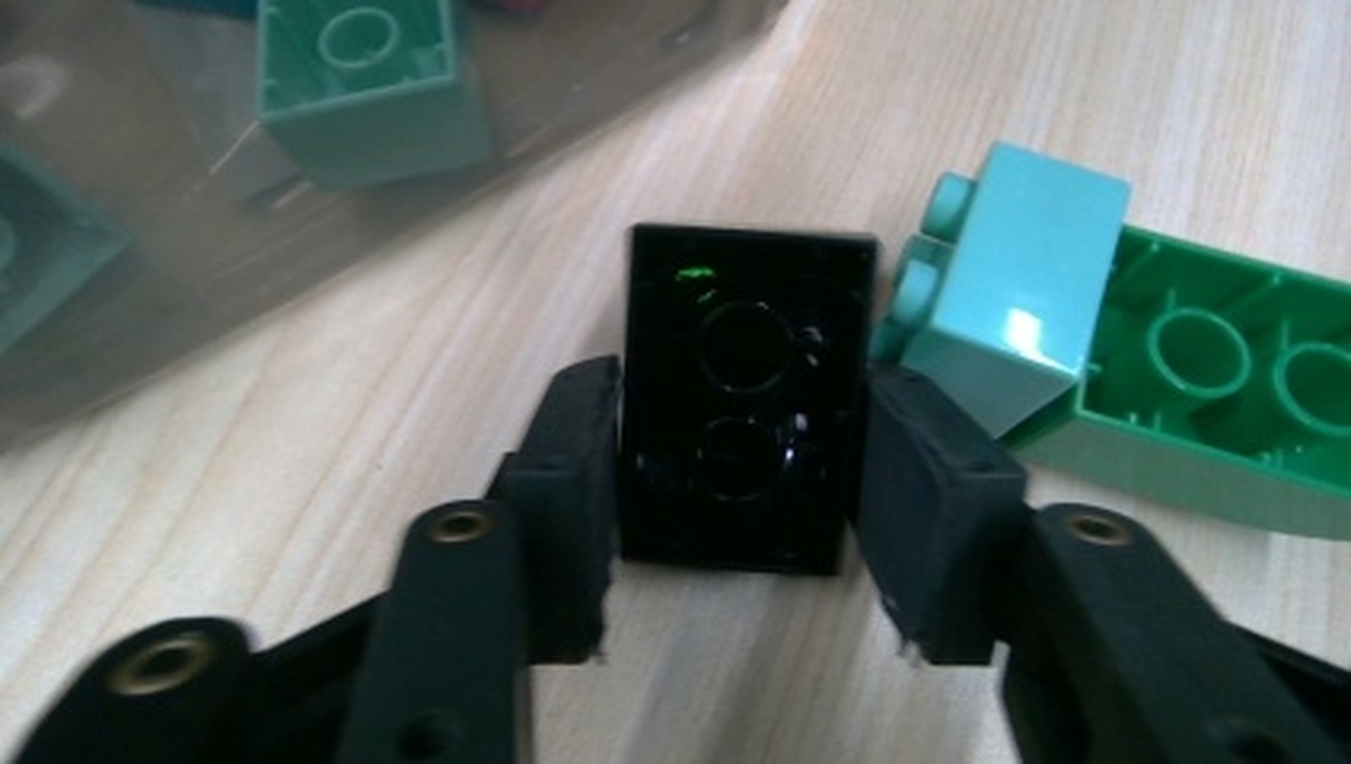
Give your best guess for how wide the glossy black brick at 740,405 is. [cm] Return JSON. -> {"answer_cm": 2.9}
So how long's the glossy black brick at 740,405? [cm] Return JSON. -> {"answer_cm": 4.3}
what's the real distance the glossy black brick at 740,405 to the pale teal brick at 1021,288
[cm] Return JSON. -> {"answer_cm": 3.9}
